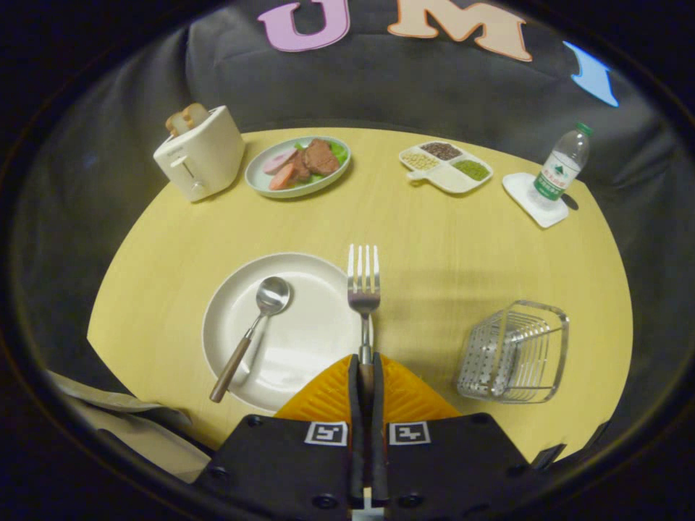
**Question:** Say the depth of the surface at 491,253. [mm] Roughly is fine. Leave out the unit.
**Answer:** 298

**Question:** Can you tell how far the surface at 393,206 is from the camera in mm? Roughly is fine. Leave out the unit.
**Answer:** 361

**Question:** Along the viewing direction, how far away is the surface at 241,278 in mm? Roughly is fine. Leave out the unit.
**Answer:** 291

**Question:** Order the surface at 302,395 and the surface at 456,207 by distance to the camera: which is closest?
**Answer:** surface at 302,395

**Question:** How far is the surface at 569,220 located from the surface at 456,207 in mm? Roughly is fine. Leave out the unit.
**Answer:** 269

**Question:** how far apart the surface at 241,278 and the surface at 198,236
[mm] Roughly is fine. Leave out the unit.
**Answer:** 182

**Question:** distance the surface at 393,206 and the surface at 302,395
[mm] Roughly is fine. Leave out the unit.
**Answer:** 332

